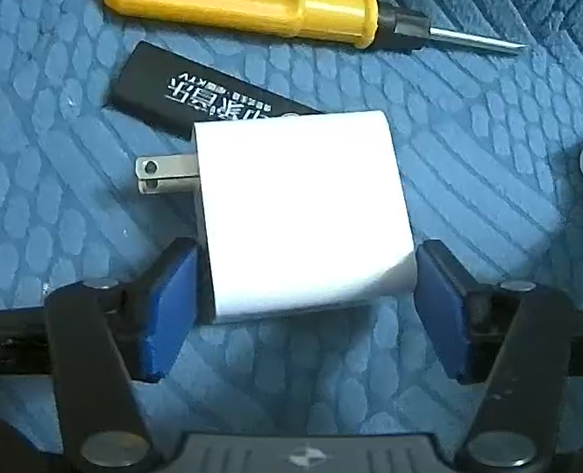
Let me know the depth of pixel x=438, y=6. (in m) Its depth is about 0.231 m.
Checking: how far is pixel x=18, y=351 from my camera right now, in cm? Somewhere near 9.8 cm.
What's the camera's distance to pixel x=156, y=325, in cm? It's 11.1 cm away.
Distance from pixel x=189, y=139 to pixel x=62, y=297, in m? Approximately 0.102 m.
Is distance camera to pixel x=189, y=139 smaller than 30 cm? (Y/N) Y
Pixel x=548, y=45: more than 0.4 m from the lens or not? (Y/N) N
